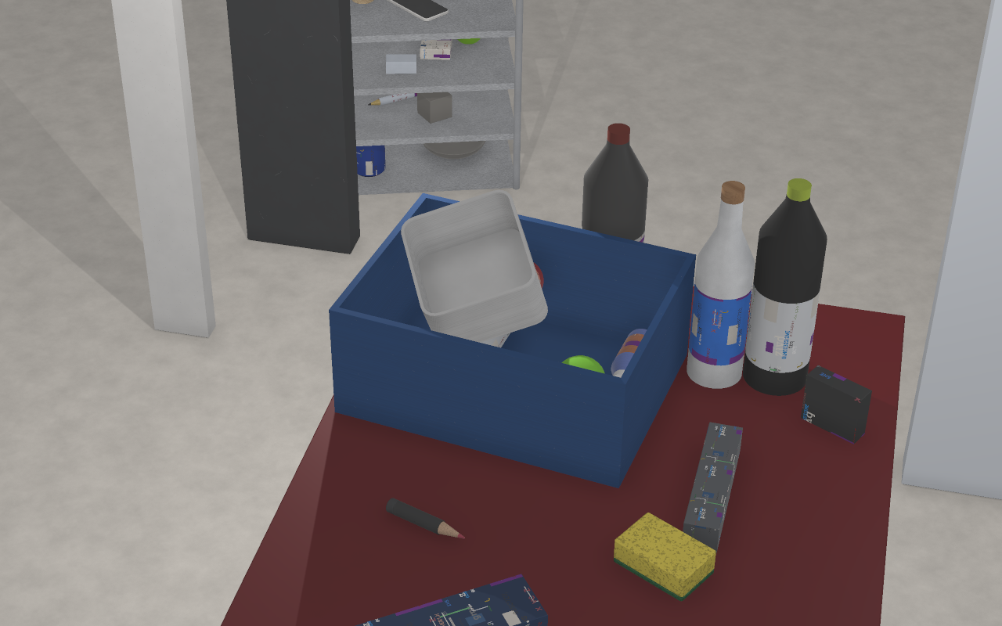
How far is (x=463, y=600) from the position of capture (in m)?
2.001

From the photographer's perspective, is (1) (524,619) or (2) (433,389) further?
(2) (433,389)

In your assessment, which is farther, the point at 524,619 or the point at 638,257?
the point at 638,257

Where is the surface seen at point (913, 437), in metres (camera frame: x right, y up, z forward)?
(0.778, -0.234, 3.348)

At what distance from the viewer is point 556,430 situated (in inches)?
88.16

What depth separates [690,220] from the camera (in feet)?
13.651

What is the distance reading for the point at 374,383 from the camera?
91.07 inches

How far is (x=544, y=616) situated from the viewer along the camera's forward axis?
1.983 m

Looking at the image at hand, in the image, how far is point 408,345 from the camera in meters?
2.253

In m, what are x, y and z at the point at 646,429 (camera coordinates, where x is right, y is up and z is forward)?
(0.192, -0.153, 2.337)

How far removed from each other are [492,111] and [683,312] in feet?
6.408

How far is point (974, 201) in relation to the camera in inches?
119.19

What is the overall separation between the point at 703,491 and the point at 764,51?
2.847m

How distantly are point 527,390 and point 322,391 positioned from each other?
4.822 ft

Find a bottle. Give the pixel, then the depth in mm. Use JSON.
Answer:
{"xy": [785, 295], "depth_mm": 2310}

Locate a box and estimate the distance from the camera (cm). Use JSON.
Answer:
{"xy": [836, 404], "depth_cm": 231.5}

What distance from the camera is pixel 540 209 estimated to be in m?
4.192

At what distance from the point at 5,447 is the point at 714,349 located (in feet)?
5.535

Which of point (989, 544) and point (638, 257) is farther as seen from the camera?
point (989, 544)
